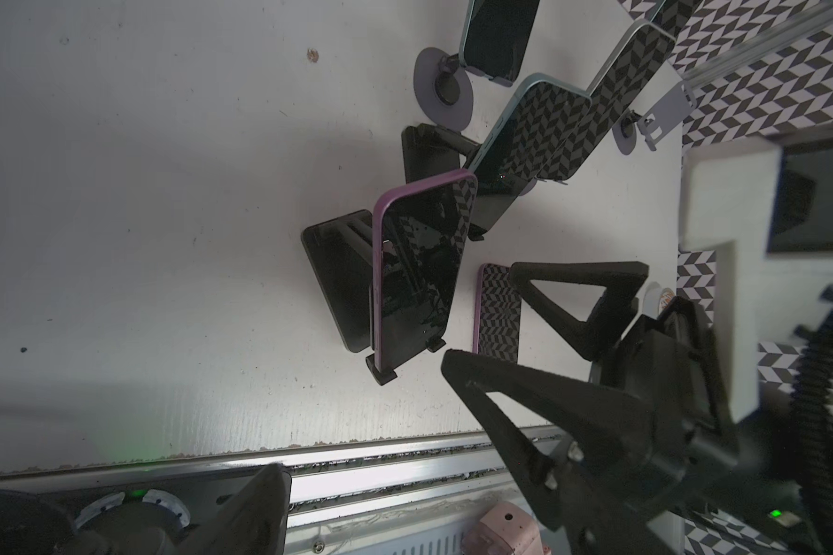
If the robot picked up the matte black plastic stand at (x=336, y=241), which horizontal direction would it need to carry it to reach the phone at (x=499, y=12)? right
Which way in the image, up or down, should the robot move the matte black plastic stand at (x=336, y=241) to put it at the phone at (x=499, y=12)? up
